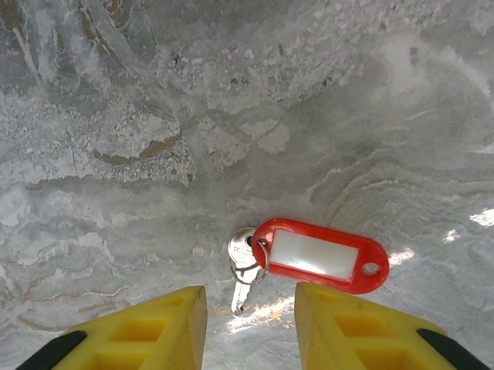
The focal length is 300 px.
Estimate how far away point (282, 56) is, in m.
0.098
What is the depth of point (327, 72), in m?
0.096
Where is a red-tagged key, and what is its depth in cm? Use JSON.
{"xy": [347, 262], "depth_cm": 10.8}
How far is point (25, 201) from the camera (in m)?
0.136
